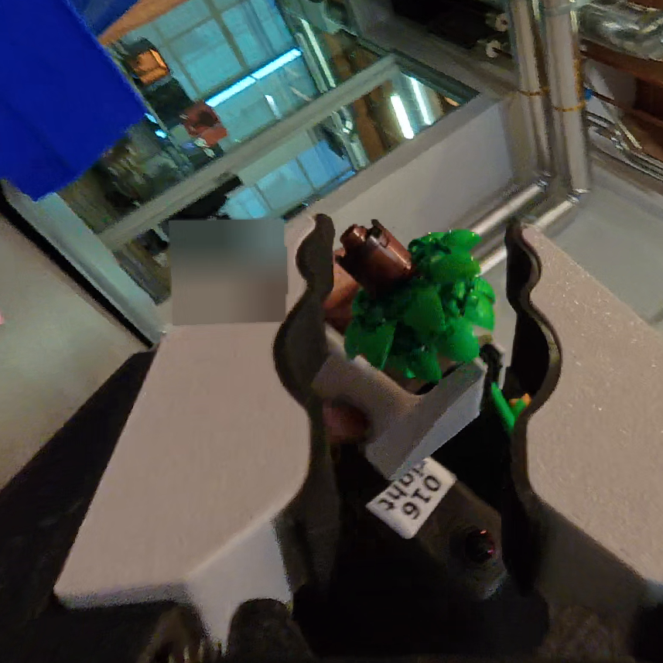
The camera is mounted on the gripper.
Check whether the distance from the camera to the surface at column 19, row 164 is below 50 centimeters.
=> yes
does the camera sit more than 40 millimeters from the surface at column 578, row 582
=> yes
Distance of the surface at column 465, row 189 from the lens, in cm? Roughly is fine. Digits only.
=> 358
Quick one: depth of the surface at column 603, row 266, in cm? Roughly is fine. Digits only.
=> 322
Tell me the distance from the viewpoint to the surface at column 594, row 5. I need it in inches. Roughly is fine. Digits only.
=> 103
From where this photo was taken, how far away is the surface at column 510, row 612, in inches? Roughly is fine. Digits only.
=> 12
